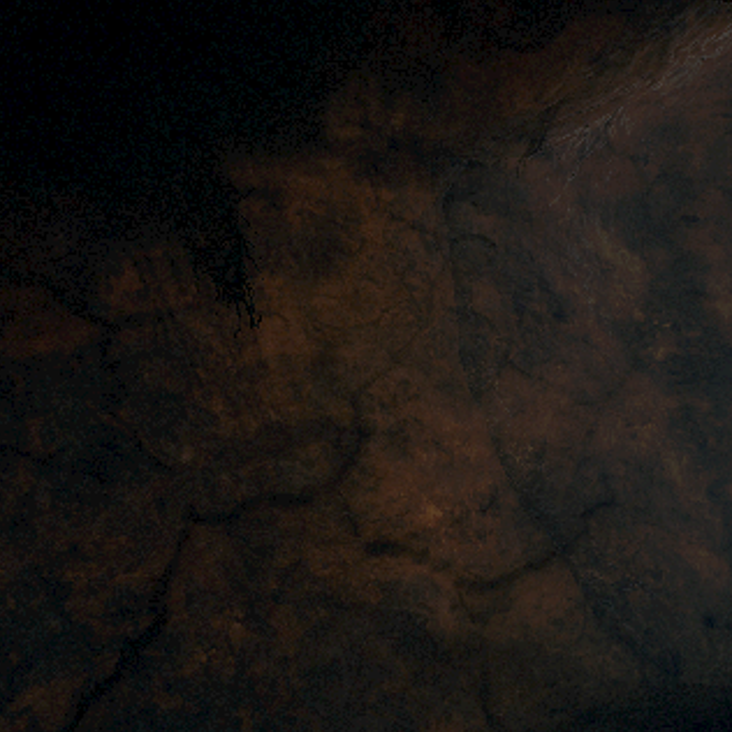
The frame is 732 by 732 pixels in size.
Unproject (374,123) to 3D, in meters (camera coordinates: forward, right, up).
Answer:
(5.53, 0.06, 1.82)

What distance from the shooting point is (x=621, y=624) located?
256 inches

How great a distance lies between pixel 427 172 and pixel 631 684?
4.37 m

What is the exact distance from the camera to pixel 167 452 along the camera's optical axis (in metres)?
5.24

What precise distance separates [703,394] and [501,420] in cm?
280

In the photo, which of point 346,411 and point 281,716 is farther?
point 346,411

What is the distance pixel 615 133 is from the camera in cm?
752

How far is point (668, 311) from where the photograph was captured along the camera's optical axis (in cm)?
858

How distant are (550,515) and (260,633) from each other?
3095 mm

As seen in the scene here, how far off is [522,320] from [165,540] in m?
4.03

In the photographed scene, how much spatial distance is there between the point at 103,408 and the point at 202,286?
111 centimetres

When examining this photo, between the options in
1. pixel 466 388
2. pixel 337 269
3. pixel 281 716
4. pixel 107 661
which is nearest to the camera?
pixel 107 661

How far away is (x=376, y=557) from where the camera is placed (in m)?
5.66

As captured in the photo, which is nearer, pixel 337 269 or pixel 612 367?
pixel 337 269

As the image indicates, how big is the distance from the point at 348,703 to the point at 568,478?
3035 millimetres

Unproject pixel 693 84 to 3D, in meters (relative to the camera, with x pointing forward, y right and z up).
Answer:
(7.49, 3.36, 2.89)

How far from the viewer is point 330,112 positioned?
529 centimetres

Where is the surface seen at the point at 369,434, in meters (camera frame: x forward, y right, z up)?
(5.93, 0.03, -0.54)

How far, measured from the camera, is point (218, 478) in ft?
17.7

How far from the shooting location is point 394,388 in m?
6.21

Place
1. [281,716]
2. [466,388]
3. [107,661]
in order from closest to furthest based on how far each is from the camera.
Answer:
[107,661] < [281,716] < [466,388]

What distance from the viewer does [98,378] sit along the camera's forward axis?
513cm

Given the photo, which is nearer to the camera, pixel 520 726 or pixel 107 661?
pixel 107 661
